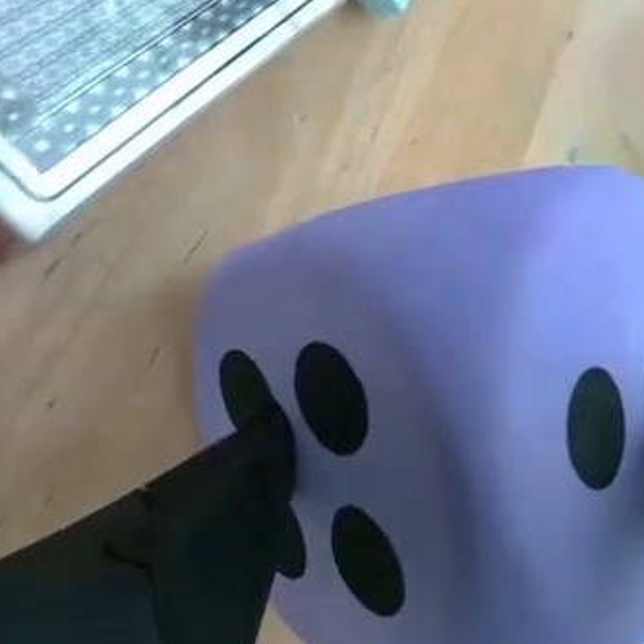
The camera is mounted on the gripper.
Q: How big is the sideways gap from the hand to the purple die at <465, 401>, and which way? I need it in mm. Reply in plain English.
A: The off-center distance of the purple die at <465, 401> from the gripper centerline is 4 mm to the left.
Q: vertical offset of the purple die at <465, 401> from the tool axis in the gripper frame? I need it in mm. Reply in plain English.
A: Viewed through the wrist-mounted camera, the purple die at <465, 401> is displaced vertically from the gripper's boresight by 20 mm up.
